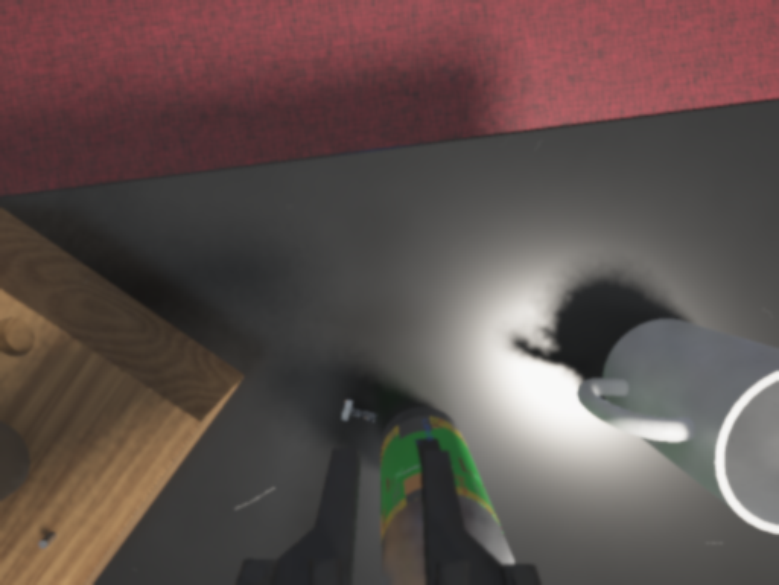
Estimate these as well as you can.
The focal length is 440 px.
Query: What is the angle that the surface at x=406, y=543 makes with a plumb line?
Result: 22 degrees
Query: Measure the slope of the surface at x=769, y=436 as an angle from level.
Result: 90 degrees
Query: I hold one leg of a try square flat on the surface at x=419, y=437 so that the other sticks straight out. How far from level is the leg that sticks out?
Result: 0 degrees
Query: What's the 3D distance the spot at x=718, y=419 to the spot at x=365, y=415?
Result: 17.8 cm
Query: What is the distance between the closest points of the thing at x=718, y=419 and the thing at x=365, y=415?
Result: 11.7 cm
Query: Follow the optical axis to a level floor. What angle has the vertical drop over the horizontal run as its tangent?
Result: 82 degrees
